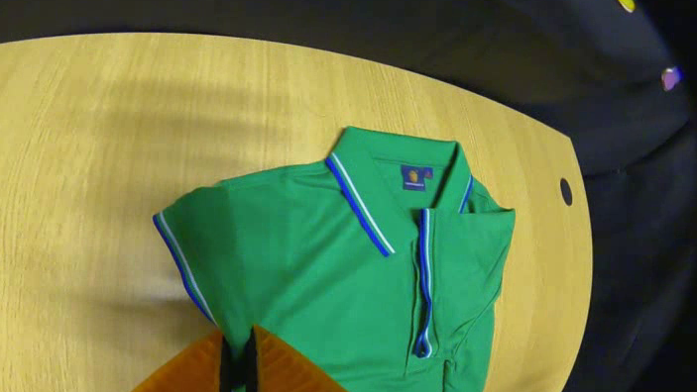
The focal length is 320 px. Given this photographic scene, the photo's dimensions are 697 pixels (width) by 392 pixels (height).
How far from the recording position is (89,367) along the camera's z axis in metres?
0.149

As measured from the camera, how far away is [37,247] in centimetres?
15.3

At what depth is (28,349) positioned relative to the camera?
0.124 meters

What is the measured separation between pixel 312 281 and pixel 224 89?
0.679 ft

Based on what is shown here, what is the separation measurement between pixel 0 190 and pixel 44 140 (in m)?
0.068

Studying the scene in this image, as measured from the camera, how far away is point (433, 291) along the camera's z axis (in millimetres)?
285

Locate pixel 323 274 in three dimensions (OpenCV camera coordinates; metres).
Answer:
(-0.017, 0.070, 0.241)

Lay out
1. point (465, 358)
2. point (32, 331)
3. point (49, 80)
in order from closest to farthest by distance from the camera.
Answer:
point (32, 331)
point (49, 80)
point (465, 358)

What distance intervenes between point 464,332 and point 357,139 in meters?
0.249

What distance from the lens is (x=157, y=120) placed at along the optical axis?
0.226 metres

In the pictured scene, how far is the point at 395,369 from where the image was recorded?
25.1 cm

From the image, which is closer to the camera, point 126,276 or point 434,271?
point 126,276

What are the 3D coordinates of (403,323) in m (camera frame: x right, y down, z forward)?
(0.057, 0.128, 0.268)

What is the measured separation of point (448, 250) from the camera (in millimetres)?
310

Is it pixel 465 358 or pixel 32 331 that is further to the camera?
pixel 465 358

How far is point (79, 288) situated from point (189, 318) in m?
0.093

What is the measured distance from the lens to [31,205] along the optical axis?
0.158m

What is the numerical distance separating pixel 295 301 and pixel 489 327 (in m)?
0.254

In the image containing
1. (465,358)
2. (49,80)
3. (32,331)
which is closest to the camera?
(32,331)

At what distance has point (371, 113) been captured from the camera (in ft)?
1.074

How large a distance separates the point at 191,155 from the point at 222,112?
55 mm

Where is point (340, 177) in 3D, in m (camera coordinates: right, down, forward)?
(-0.007, -0.018, 0.277)

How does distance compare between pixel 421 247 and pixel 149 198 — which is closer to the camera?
pixel 149 198
